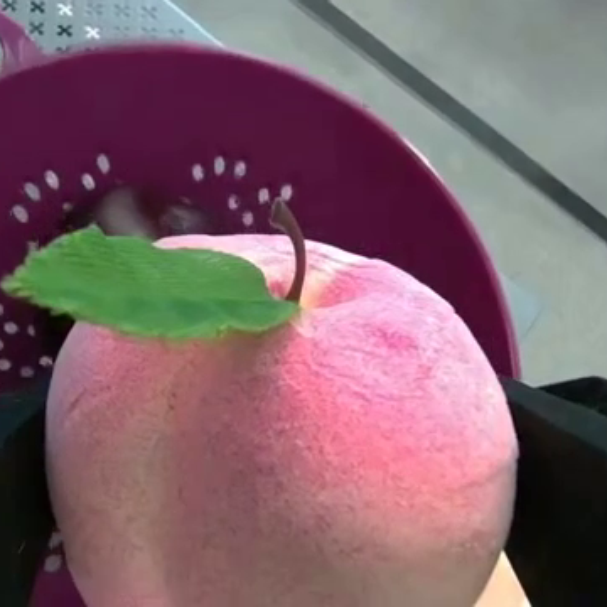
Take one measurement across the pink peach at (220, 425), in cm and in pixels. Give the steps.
Actual size ≈ 6.7 cm
Endpoints: (48, 425), (511, 425)
Apparent size = 511 − 48 = 463 px
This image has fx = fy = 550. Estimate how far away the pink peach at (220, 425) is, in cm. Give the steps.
Depth = focal length × actual size / apparent size = 550 × 6.7 / 463 = 8.0 cm
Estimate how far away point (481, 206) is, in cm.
143.0
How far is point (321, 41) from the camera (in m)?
1.54
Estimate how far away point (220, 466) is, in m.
0.07
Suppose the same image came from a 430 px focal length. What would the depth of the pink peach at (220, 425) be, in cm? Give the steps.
Depth = focal length × actual size / apparent size = 430 × 6.7 / 463 = 6.2 cm
